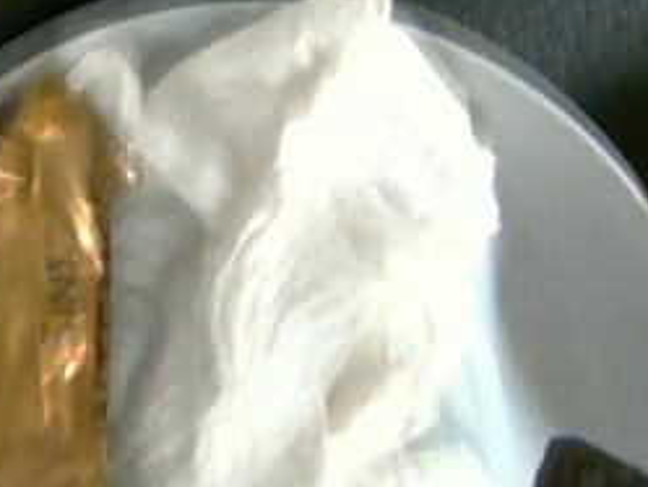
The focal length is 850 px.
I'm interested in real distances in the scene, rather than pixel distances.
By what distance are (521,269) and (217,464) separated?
83 millimetres

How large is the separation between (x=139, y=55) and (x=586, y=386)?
0.118 m

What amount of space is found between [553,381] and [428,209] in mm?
58

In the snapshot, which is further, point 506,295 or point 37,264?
point 506,295

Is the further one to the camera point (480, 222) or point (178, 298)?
point (480, 222)

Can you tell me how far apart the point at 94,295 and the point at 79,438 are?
2.7 centimetres

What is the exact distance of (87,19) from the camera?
169 millimetres

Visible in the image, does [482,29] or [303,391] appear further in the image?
[482,29]

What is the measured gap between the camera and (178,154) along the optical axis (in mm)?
154

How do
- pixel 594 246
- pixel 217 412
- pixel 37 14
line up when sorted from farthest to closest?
1. pixel 594 246
2. pixel 37 14
3. pixel 217 412

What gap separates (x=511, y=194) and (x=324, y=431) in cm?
6.9

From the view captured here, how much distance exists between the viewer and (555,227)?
19.3 centimetres

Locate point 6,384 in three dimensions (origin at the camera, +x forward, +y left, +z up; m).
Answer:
(0.157, 0.061, -0.028)

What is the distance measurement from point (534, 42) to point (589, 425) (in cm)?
8.4

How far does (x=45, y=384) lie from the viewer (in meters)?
0.157

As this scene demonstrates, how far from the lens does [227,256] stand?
145mm

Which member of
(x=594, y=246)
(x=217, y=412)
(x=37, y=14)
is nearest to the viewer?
(x=217, y=412)

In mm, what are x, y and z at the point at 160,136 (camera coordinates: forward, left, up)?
(156, 31, 20)

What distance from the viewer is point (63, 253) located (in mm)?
158

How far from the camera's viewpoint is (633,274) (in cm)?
19.1

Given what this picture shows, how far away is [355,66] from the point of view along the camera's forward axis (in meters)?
0.153

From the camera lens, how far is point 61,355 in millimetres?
158

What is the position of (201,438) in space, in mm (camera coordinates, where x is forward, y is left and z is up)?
(146, 21, -33)
